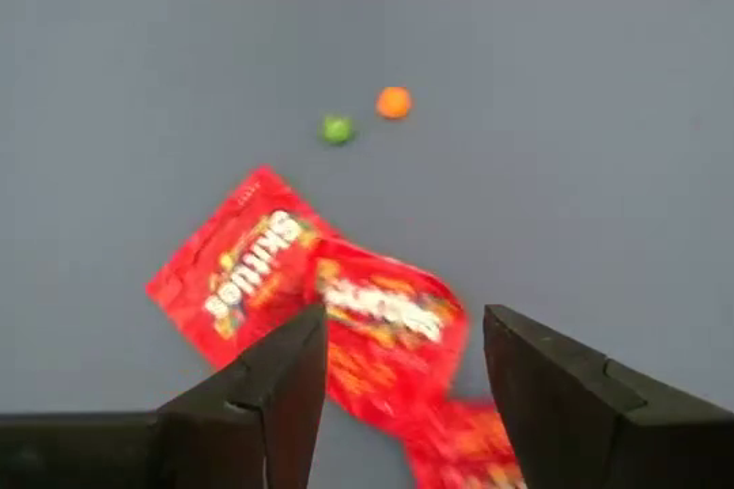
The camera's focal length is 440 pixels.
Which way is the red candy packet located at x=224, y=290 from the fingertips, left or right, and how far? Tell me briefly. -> Around 0.076 metres to the left.
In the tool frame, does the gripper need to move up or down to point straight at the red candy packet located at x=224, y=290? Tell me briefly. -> The gripper should go down.
